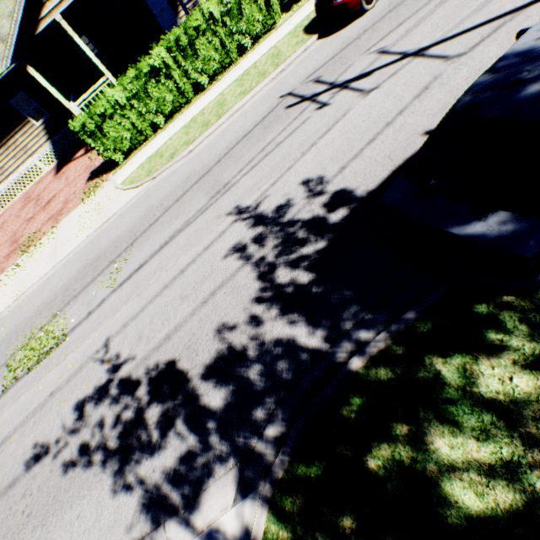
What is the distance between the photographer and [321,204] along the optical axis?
17.6 ft

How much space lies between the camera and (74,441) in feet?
17.1

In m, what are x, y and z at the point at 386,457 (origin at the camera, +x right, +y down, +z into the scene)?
(1.27, 2.05, 2.94)

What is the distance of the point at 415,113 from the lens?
5.42 meters

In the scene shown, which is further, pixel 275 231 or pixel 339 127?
pixel 339 127

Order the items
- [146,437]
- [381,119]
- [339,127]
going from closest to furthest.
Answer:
1. [146,437]
2. [381,119]
3. [339,127]

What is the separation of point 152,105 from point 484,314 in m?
13.2

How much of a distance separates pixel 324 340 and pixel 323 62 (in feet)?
28.2

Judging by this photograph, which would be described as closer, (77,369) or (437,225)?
(437,225)

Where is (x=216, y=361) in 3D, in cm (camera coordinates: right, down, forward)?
(-92, 158, 465)

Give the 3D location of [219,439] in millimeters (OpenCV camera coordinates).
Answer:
(-736, 2482, 3961)

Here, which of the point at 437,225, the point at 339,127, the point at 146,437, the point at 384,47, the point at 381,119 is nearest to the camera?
the point at 437,225

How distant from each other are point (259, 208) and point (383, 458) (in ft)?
16.3

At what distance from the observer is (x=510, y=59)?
2922 mm

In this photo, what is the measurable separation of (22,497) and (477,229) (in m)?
8.58

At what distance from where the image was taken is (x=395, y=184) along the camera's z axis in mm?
3383

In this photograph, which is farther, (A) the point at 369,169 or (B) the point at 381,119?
(B) the point at 381,119

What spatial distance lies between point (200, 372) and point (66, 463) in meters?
3.21

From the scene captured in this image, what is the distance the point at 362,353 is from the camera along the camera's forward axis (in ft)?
11.7

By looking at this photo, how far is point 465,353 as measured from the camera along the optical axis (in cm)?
308

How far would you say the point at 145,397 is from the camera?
4.96 metres

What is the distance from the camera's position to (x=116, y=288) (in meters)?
7.26

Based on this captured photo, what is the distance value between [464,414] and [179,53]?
1402 cm
